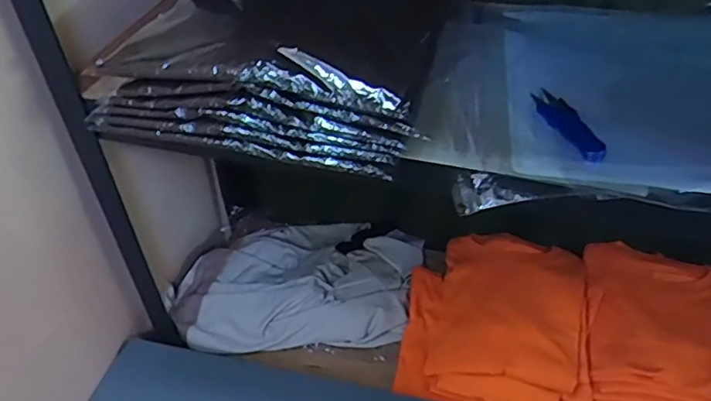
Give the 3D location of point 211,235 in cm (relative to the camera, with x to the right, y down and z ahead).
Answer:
(-27.4, 6.7, 108.1)

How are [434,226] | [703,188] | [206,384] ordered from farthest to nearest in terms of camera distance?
[434,226] > [206,384] > [703,188]

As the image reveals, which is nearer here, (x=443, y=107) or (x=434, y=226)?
(x=443, y=107)

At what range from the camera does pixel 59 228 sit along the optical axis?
650 mm

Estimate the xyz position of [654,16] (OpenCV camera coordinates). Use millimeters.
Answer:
(327, -201, 622)

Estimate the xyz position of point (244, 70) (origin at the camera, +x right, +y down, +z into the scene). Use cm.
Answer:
(-8.2, -9.7, 42.2)

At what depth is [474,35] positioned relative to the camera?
61.9 centimetres

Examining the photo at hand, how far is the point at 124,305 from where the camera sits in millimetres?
750

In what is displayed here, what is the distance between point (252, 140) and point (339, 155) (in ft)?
0.244

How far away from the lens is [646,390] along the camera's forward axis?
0.728 metres

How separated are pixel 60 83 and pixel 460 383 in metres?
0.606

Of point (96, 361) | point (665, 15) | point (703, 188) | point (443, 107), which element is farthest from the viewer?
point (96, 361)

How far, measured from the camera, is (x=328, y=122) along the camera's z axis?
0.445 meters

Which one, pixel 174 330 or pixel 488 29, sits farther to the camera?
pixel 174 330

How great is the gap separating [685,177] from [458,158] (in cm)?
17.1

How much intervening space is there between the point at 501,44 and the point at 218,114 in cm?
32.0

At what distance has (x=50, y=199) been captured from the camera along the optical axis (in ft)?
2.091

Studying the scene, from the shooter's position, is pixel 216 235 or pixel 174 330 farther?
pixel 216 235

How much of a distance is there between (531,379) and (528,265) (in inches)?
7.10

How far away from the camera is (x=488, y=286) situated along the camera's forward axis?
0.852m

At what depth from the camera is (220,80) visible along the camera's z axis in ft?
1.434

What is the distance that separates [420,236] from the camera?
107.9 cm

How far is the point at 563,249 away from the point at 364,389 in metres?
0.386
